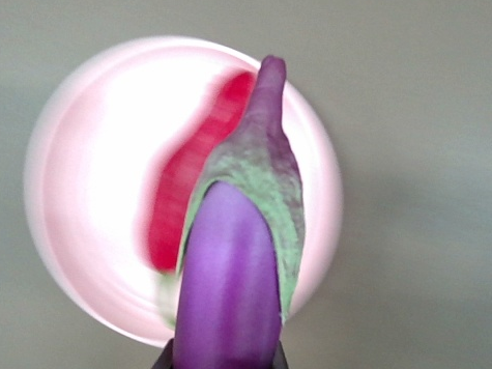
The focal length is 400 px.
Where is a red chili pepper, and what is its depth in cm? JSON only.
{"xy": [179, 173], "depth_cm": 27.4}
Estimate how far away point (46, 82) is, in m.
0.282
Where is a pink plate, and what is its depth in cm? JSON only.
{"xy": [124, 107], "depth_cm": 27.0}
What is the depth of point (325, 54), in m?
0.259
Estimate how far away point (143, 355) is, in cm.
30.4
